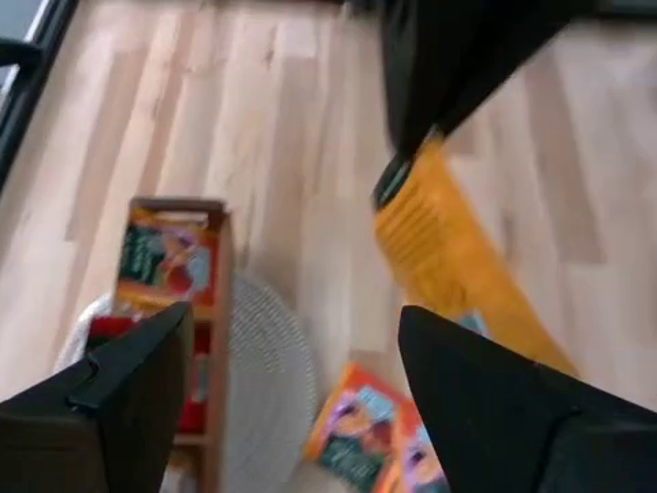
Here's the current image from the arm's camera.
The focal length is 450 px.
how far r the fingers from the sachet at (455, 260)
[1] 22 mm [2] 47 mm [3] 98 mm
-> 2
